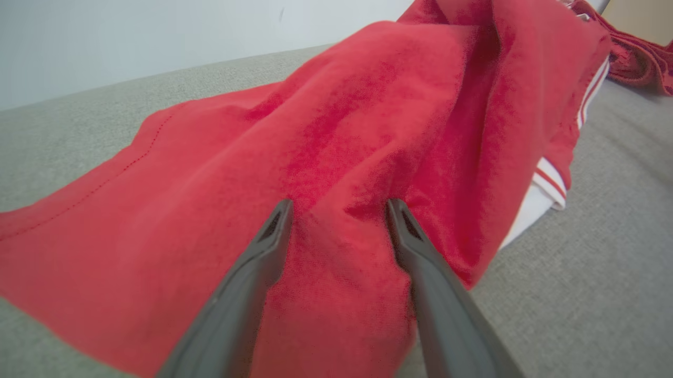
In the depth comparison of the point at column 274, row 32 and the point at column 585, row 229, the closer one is the point at column 585, row 229.
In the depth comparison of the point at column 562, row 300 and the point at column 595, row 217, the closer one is the point at column 562, row 300.
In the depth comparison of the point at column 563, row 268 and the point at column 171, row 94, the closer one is the point at column 563, row 268.
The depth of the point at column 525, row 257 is 118 millimetres.
